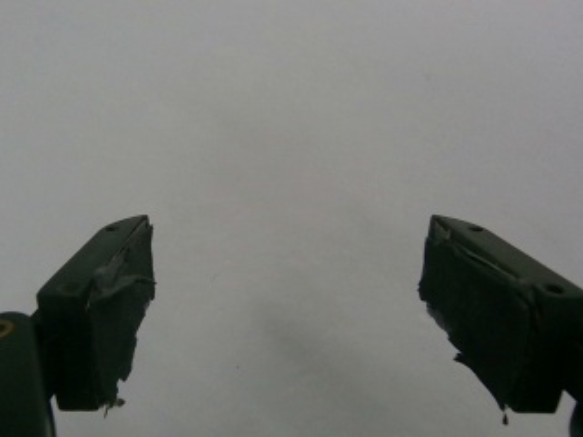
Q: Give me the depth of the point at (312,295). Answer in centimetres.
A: 15.6 cm
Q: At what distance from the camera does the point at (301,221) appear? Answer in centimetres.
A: 17.1 cm
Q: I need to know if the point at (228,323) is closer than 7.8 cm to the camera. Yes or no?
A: No
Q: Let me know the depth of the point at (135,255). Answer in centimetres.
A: 8.5 cm
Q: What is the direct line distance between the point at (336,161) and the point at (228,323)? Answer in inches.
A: 3.6 in
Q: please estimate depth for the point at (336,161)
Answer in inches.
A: 7.4 in
